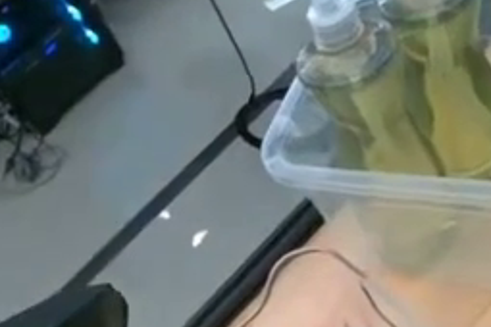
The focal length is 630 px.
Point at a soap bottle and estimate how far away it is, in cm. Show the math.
Location: (428, 0)
Endpoints: (397, 43), (478, 29)
Apparent span = √((478 − 397)² + (43 − 29)²) = 82 px
Real span ≈ 5.1 cm
Distance from the camera = focal length × real span ÷ apparent span = 630 × 5.1 ÷ 82 = 39.2 cm
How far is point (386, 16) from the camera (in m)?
0.372
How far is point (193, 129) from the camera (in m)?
2.127
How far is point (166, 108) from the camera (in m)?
2.258
